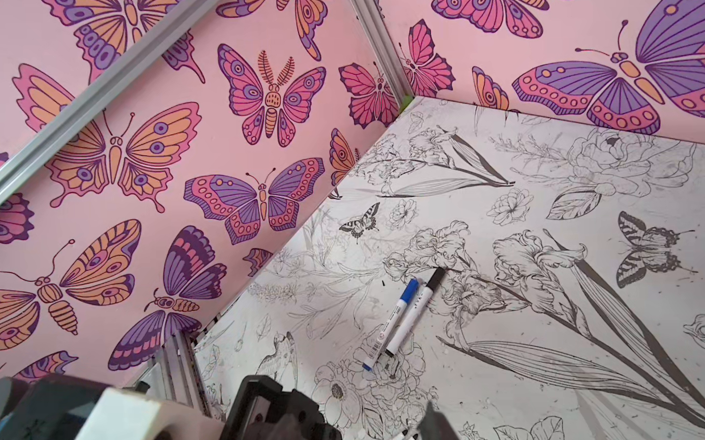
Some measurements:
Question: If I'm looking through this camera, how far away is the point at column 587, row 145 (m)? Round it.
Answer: ~0.49 m

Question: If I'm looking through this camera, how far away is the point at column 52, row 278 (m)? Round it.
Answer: ~0.59 m

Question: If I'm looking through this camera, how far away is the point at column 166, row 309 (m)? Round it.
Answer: ~0.71 m

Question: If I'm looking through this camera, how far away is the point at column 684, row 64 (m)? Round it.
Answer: ~0.39 m

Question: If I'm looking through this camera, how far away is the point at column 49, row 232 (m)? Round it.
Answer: ~0.57 m

